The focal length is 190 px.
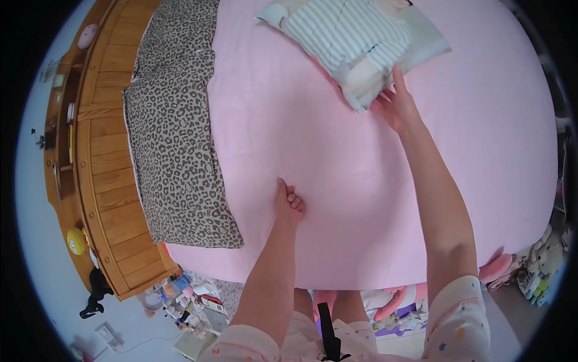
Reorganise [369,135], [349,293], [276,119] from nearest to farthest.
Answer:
1. [369,135]
2. [276,119]
3. [349,293]

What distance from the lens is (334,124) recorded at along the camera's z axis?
1.522 ft

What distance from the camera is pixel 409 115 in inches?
10.38

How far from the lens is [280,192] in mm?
524

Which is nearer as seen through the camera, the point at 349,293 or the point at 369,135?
the point at 369,135

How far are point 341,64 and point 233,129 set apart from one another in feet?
1.158

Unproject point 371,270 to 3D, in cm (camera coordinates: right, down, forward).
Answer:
(23.5, 27.3, 50.6)

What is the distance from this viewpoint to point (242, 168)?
53.6 centimetres

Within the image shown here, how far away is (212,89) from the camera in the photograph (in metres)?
0.502

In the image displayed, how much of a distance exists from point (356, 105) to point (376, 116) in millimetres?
88

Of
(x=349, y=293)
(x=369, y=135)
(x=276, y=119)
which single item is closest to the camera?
(x=369, y=135)

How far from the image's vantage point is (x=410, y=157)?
26.9 cm

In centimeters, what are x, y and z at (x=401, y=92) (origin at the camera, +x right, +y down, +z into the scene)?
(18.9, -16.3, 26.6)

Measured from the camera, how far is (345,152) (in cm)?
46.8

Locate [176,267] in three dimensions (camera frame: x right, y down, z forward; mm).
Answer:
(-601, 423, 714)

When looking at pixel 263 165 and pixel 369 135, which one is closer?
pixel 369 135

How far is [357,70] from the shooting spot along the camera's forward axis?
0.315 meters

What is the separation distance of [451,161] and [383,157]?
0.702ft

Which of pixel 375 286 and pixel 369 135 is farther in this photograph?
pixel 375 286

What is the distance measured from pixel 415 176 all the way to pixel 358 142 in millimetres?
216

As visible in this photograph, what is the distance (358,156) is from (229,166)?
14.68 inches

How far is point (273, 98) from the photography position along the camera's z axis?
48.3 cm

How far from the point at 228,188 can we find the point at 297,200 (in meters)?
0.222
